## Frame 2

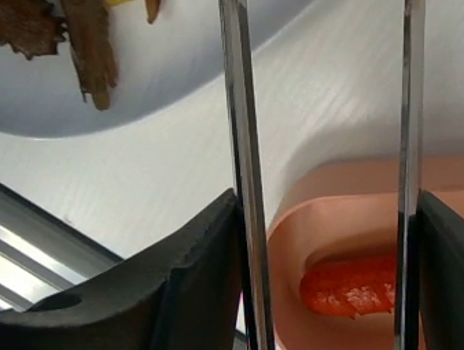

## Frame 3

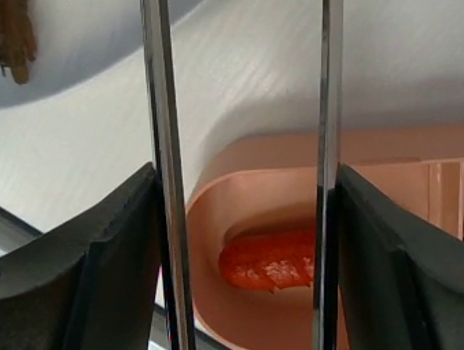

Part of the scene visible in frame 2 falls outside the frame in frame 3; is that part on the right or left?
left
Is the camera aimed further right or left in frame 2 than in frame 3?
left
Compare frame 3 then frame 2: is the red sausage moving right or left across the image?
right
